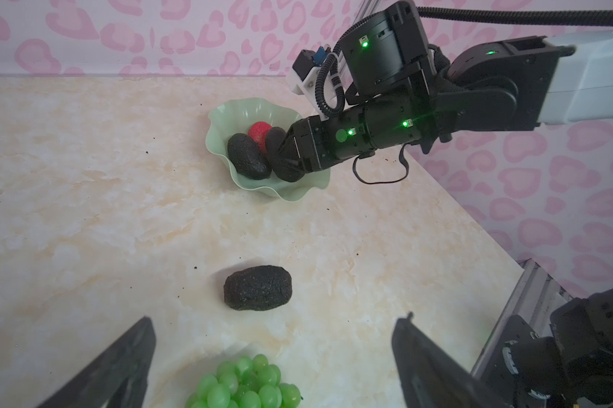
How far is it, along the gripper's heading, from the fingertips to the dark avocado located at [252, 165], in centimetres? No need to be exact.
About 32cm along the axis.
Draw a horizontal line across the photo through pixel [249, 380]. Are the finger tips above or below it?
In the photo, the finger tips are above pixel [249, 380].
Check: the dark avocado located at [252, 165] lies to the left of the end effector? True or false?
True.
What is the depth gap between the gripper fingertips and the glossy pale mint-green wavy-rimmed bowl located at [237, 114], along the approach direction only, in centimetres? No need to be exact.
About 41cm.
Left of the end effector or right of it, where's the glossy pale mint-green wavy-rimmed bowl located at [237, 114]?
For the glossy pale mint-green wavy-rimmed bowl located at [237, 114], it's left.
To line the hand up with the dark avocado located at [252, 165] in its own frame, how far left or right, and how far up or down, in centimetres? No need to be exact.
The sideways and vertical offset from the gripper's axis to the dark avocado located at [252, 165] is 3cm to the left and 6cm down.
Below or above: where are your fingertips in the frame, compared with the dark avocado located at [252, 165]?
In the frame, the fingertips are below the dark avocado located at [252, 165].
